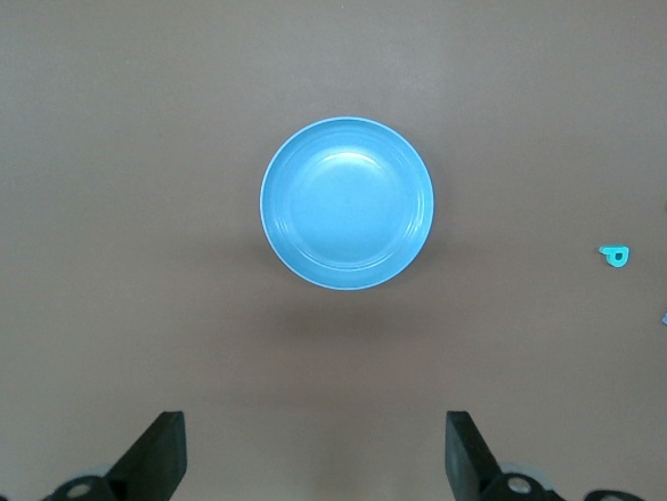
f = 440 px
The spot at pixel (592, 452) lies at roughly 58.5 cm from the camera.
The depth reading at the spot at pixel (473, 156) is 51.0 cm.
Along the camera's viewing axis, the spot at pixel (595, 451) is 58.4 cm out.
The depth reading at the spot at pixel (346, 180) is 51.8 cm.
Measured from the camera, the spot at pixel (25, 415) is 61.1 cm away.
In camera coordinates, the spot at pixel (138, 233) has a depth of 54.8 cm.
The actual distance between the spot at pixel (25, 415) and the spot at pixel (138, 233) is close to 31.5 cm.
